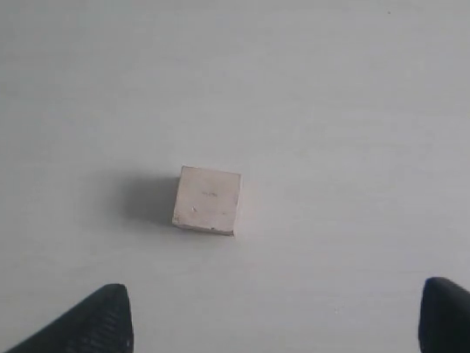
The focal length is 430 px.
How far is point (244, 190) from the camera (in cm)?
32.1
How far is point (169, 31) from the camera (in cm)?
34.4
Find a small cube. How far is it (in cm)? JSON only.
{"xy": [206, 205], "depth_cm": 28.0}
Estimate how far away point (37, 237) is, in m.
0.308
